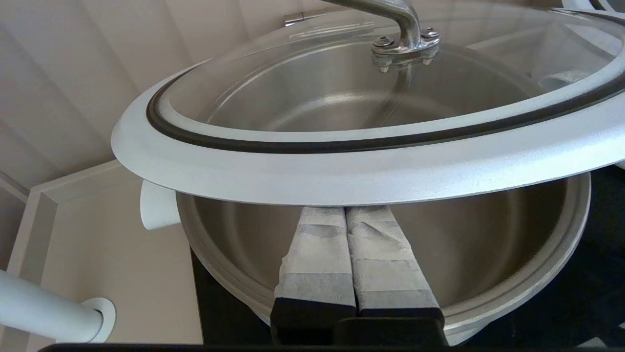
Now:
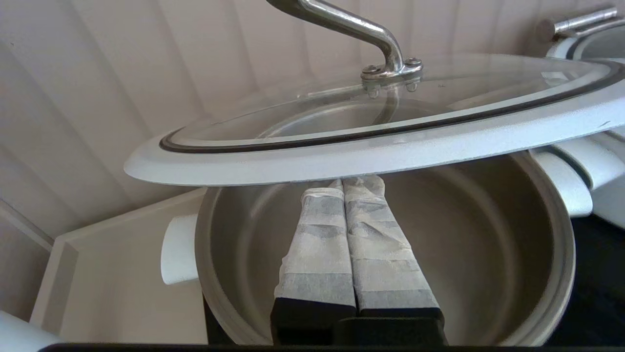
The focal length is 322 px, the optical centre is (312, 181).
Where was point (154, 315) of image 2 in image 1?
[139, 263]
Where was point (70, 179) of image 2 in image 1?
[41, 124]
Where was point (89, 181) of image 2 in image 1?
[62, 128]
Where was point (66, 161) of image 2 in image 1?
[33, 104]
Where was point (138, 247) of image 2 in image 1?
[121, 196]
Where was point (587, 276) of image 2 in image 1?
[590, 219]
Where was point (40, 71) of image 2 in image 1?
out of view
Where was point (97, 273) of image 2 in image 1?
[77, 223]
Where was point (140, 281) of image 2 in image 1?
[124, 230]
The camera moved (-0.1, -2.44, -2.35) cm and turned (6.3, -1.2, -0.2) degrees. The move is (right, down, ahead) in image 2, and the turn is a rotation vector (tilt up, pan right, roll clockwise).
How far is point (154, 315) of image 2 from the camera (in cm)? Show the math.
In image 1: (139, 263)
Lens distortion: small
Without the rotation = (139, 263) rotated by (-6.3, 1.2, 0.2) degrees = (141, 300)
Disparity in y = 300 - 315 = -15 px
Pixels from centre = 300 - 181 = 119 px
Depth = (focal length * move down - pixels from centre * move ahead) / disparity = (322 * (-2.44) - 119 * (-2.35)) / (-15) = (-785.68 - (-279.65)) / (-15) = -506.03 / (-15) = 33.7 cm
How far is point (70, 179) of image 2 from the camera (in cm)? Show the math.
In image 1: (41, 124)
Lens distortion: small
Without the rotation = (41, 124) rotated by (-6.3, 1.2, 0.2) degrees = (56, 160)
Disparity in y = 160 - 179 = -19 px
Pixels from centre = 160 - 181 = -21 px
Depth = (focal length * move down - pixels from centre * move ahead) / disparity = (322 * (-2.44) - (-21) * (-2.35)) / (-19) = (-785.68 - 49.35) / (-19) = -835.03 / (-19) = 43.9 cm
